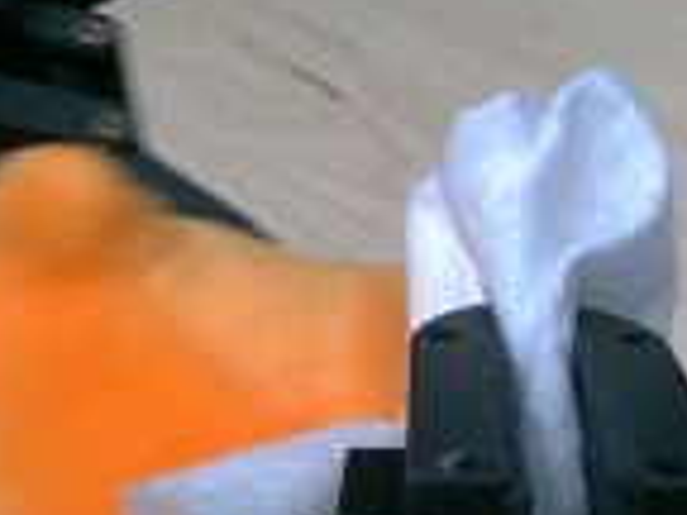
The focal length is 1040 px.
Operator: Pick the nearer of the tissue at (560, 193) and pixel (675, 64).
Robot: The tissue at (560, 193).
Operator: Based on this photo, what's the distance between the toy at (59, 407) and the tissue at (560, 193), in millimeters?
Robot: 65 mm.
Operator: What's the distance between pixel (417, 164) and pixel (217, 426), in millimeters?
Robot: 255 mm.
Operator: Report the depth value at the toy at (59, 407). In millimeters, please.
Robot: 112 mm.
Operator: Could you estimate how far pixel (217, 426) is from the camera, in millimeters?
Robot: 112 mm.
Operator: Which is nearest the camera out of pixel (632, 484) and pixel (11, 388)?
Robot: Pixel (632, 484).
